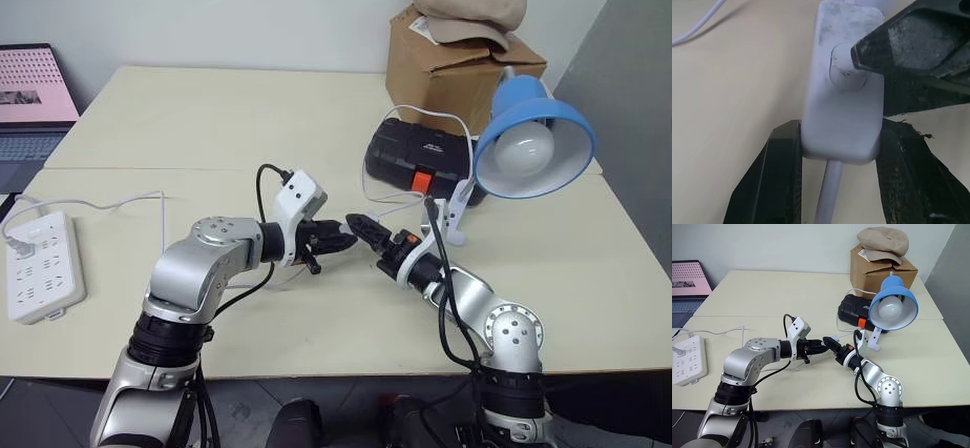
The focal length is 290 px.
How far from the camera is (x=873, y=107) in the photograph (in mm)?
89

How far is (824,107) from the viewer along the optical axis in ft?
0.29

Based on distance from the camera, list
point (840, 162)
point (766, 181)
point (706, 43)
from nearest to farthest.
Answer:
point (766, 181) → point (840, 162) → point (706, 43)

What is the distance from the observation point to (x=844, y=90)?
90mm

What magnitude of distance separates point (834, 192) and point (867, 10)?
0.206ft

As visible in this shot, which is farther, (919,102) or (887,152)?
(919,102)

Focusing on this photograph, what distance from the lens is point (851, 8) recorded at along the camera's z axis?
100 mm

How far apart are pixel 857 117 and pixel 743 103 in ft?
0.43

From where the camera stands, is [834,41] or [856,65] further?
[834,41]

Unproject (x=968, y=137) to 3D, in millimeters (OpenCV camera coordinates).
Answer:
(109, 19, 213)

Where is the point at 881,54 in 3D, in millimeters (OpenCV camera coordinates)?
(14, -13, 65)

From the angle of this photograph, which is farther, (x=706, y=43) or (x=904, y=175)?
(x=706, y=43)

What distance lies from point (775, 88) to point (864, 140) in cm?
13.6

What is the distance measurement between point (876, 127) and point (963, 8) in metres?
0.04

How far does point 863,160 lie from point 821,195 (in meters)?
0.02

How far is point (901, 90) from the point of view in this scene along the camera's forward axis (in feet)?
0.36

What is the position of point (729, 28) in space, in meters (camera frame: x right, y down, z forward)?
(-0.075, -0.068, 0.230)

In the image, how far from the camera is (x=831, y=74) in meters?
0.09

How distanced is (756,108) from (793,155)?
0.13m

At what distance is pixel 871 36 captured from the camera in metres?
0.07

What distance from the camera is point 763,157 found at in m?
0.07

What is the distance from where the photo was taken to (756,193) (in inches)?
2.57

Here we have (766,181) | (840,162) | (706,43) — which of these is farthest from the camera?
(706,43)
